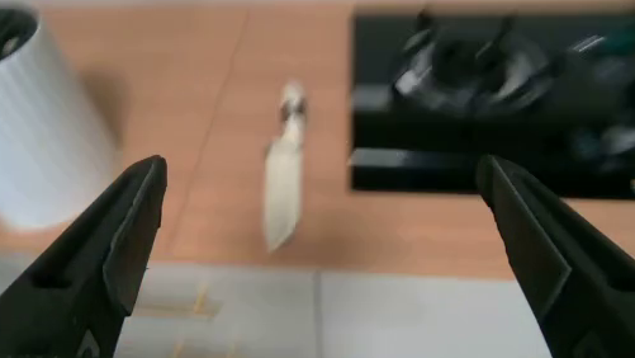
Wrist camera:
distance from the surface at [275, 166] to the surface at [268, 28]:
29.6 cm
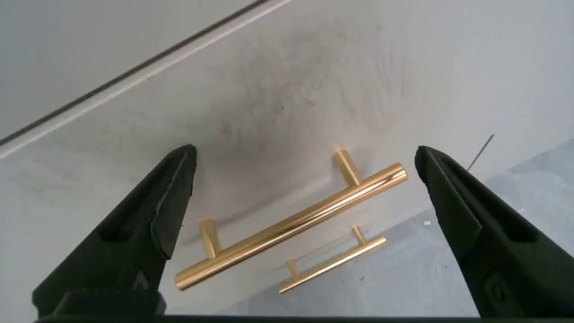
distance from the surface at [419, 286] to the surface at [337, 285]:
15.3 cm
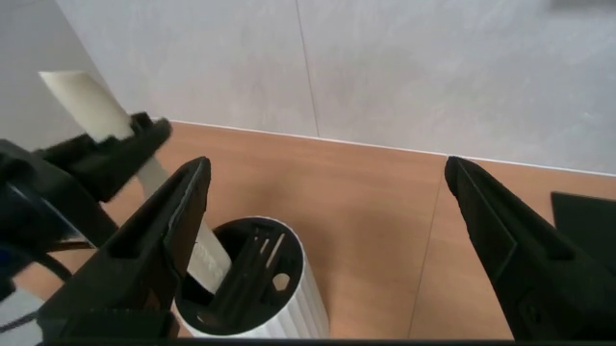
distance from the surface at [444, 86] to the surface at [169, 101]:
83.0 cm
